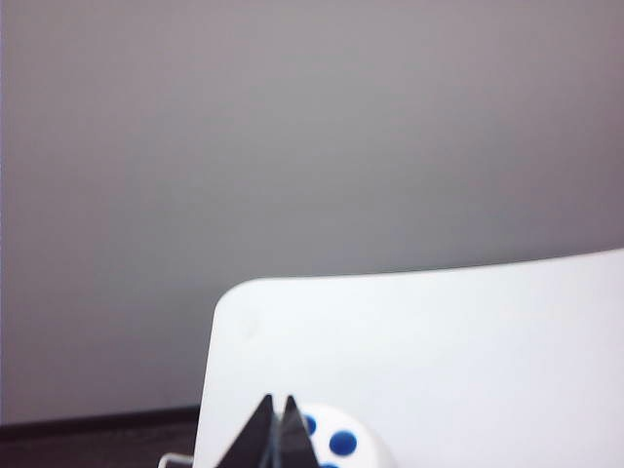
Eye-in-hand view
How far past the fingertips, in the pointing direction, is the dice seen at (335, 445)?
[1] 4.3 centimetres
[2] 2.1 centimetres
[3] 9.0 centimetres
[3]
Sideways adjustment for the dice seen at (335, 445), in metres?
Right by 0.017 metres
